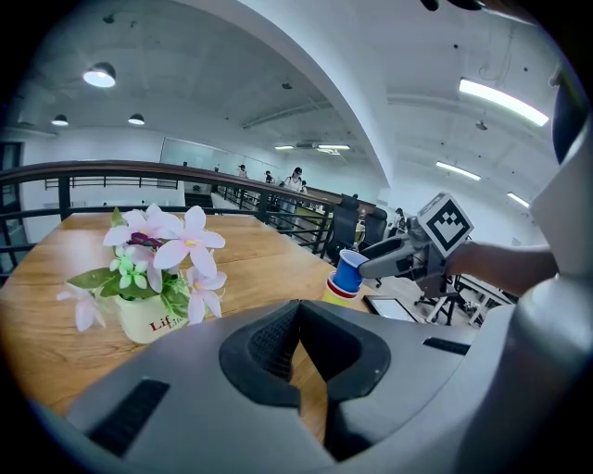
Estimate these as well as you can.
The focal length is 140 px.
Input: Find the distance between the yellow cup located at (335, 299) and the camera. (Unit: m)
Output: 0.260 m
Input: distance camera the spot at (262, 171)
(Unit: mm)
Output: 5585 mm
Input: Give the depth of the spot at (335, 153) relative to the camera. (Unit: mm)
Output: 4849 mm
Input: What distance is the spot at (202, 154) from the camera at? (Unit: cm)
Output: 436.1 cm
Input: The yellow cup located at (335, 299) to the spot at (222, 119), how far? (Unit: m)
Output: 6.469 m
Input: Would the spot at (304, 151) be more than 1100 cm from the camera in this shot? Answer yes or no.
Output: no
